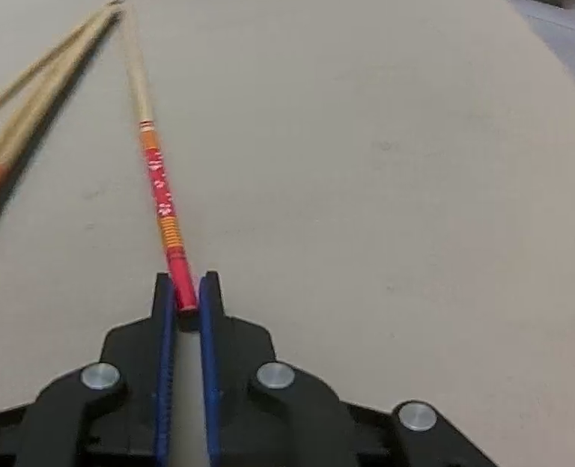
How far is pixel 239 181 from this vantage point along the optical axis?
16.2cm

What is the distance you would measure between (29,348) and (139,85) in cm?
13.3

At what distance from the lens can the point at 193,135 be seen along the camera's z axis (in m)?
0.18

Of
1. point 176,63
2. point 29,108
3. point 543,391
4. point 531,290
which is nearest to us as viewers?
point 543,391

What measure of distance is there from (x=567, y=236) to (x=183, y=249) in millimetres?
136

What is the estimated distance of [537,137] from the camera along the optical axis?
179 mm

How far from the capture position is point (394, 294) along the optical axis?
0.439 ft

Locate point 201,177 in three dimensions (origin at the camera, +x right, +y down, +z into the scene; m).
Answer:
(-0.031, -0.020, 0.163)

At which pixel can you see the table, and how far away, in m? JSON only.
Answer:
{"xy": [383, 86], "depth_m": 0.200}

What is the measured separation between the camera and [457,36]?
0.23 metres

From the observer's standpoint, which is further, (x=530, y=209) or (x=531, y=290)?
(x=530, y=209)

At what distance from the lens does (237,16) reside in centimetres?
24.8

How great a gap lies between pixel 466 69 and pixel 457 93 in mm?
24

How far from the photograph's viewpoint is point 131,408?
76 mm

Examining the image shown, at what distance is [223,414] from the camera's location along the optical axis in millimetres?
80

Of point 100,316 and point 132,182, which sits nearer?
point 100,316

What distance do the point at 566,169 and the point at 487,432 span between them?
11.5 cm

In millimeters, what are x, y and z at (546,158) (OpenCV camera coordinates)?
(111, -27, 171)
